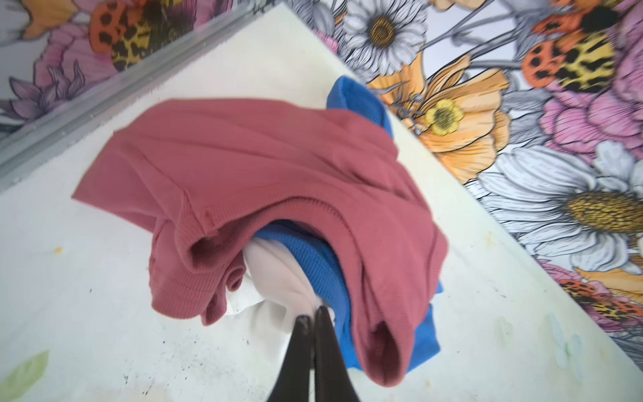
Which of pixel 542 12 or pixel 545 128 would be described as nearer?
pixel 542 12

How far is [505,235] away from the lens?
444mm

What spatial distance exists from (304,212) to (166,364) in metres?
0.17

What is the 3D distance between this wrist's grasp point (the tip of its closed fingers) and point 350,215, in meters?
0.07

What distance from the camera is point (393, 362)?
157 mm

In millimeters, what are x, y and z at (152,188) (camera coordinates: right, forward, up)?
(-106, 147, 3)

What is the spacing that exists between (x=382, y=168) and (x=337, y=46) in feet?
1.00

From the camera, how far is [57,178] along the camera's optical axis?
0.605ft

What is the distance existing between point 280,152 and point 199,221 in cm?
7.8

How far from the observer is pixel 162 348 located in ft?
0.60

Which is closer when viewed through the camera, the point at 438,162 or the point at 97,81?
the point at 97,81

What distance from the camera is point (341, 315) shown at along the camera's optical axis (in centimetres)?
14.0

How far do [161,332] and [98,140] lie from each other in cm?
16.8

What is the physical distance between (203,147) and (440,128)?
1.308ft

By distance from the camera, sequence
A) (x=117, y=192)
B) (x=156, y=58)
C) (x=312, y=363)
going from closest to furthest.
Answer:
(x=312, y=363) → (x=117, y=192) → (x=156, y=58)

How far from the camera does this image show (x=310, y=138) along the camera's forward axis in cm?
19.1

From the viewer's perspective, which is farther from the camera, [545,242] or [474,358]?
[545,242]

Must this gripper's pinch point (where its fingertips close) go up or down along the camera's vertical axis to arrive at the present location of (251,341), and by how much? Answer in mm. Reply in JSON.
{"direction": "down", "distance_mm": 78}

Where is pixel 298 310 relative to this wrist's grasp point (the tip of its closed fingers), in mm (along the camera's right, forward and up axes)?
(-7, 16, -3)

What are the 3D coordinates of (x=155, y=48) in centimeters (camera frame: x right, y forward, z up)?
(-20.3, 28.8, 17.3)

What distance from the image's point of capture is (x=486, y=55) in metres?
0.30

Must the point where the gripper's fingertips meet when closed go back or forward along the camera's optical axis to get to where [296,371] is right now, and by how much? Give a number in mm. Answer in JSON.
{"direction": "back", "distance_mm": 31}

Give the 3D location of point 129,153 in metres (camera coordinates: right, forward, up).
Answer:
(-0.130, 0.158, 0.026)

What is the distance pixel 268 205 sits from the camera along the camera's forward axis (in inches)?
5.41

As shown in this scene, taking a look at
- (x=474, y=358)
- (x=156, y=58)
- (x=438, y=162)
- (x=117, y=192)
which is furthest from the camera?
(x=438, y=162)

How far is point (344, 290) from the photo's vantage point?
0.461 ft
